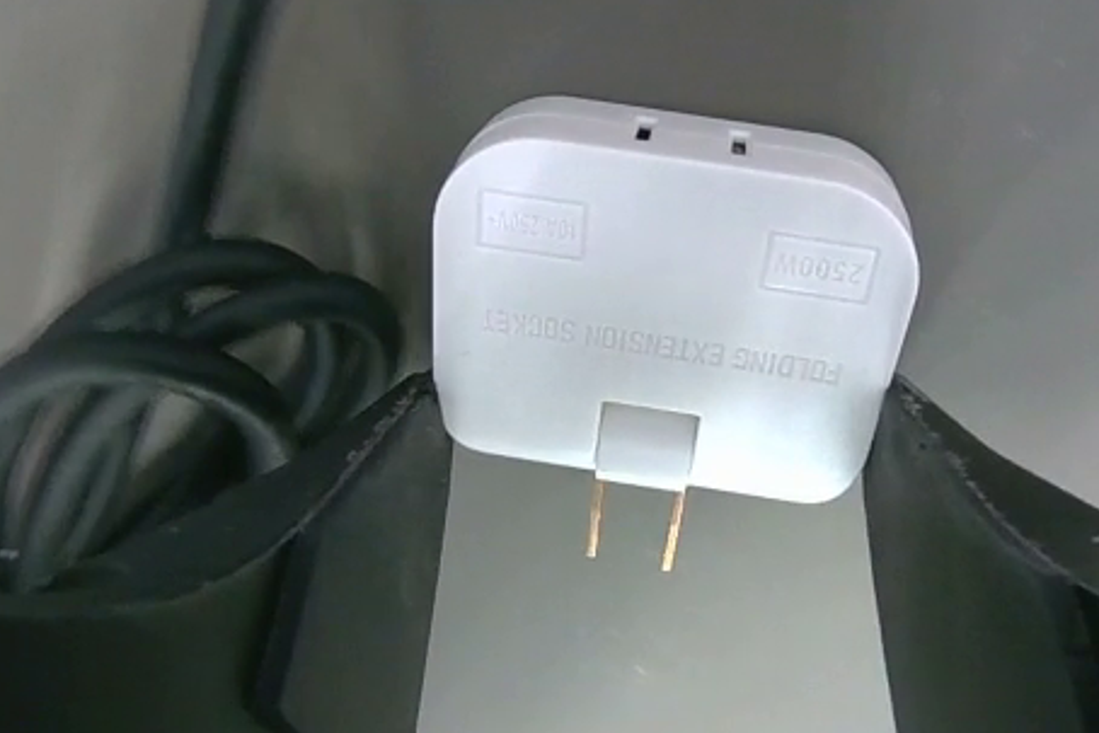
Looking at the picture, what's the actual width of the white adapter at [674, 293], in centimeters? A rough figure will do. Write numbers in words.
six centimetres
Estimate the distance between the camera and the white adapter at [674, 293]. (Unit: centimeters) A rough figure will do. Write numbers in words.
twelve centimetres
